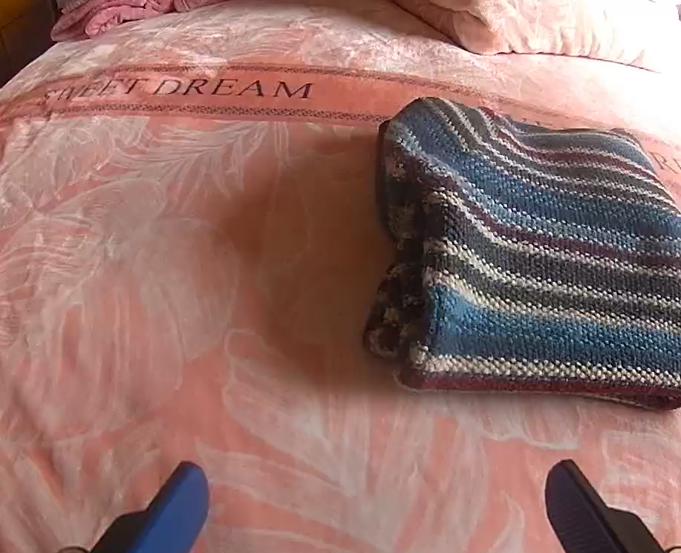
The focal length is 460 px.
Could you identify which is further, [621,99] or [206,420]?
[621,99]

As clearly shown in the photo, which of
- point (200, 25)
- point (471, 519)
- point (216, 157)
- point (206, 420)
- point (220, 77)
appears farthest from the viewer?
point (200, 25)

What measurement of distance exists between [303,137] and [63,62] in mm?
591

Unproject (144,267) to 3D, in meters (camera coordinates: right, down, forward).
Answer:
(-0.152, -0.011, 0.331)

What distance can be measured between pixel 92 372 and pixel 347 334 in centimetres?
17.8

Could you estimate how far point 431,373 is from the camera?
0.23 meters

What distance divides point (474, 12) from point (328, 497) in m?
0.66

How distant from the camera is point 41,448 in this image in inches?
9.29

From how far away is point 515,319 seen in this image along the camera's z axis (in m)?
0.25

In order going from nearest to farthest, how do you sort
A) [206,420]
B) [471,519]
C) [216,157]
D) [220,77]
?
[471,519] → [206,420] → [216,157] → [220,77]

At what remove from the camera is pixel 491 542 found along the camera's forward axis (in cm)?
20.2

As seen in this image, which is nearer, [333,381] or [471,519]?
[471,519]

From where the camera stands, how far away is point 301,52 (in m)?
0.59

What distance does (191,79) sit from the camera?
543 millimetres

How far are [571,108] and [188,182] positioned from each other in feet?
1.61

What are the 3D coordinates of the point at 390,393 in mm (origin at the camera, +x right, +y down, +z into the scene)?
(30, 70, 265)

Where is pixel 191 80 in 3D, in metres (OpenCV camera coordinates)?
(-0.196, -0.263, 0.541)

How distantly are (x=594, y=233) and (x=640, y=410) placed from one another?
12.8cm

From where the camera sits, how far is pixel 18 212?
376 millimetres

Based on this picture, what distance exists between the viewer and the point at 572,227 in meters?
0.28

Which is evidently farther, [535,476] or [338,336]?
[338,336]

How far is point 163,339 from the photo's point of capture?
29.1 centimetres

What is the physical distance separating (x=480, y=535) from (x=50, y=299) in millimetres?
346
